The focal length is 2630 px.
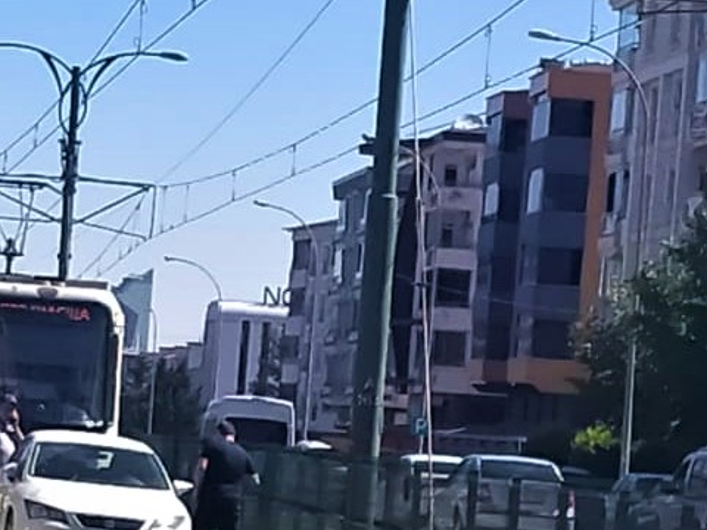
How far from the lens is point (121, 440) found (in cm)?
2939

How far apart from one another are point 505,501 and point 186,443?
2316 cm

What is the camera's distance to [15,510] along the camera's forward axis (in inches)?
1079

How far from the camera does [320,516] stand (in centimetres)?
2794

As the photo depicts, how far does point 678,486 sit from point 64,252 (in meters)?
15.7

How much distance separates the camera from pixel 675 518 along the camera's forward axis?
16555mm

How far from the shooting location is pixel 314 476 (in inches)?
1136

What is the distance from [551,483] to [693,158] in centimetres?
5891

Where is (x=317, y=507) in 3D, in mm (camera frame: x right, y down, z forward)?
(-387, 2599, 28194)

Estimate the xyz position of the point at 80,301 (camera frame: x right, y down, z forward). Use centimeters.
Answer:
(-389, 52, 3757)

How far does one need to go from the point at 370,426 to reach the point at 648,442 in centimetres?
3738

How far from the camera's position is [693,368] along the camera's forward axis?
2146 inches

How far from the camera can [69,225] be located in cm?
5031

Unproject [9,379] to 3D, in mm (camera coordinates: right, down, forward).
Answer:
(-4845, 1609, 37106)

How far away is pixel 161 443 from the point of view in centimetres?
4593

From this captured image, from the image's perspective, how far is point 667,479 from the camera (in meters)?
44.1

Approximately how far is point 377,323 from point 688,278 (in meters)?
32.4
